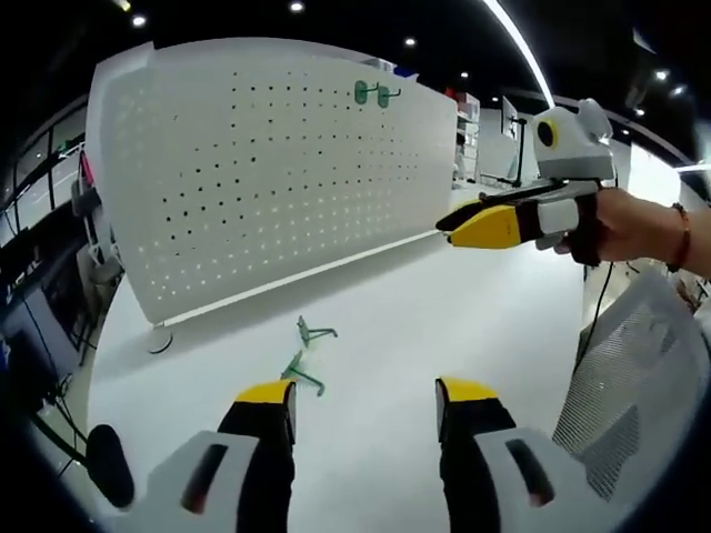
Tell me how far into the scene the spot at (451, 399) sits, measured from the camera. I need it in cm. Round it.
The camera is separated from the spot at (451, 399) by 9 centimeters.

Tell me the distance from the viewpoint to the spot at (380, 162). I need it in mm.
From where the picture was taken, the spot at (380, 162) is about 399 millimeters away.

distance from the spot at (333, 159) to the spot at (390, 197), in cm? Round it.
Between the spot at (333, 159) and the spot at (390, 197), the distance is 15 centimeters.

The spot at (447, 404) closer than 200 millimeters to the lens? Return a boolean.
true

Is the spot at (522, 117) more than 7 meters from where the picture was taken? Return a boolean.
false

